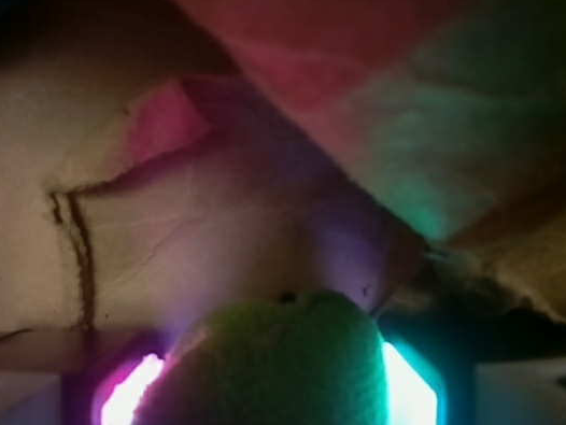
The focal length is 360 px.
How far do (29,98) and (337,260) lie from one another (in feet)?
0.21

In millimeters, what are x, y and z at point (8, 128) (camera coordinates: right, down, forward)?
(-50, -15, 59)

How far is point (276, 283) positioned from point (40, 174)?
47 mm

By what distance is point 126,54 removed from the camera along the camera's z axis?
61 millimetres

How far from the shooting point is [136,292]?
62 millimetres

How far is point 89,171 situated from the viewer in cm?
6.1

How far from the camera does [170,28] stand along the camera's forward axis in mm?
62

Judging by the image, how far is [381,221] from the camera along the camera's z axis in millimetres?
67

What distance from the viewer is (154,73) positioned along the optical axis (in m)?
0.06

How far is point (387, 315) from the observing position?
0.220ft

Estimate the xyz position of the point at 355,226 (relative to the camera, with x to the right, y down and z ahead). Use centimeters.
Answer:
(1.3, 0.3, 6.7)

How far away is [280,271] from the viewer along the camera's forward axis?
0.07 meters

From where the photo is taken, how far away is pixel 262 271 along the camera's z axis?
6.5cm

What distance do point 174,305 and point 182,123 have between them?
0.03m

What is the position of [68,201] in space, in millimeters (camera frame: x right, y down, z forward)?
(-39, -2, 60)

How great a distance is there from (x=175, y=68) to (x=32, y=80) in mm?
26

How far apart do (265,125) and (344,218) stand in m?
0.02

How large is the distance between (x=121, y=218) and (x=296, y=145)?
0.03 meters
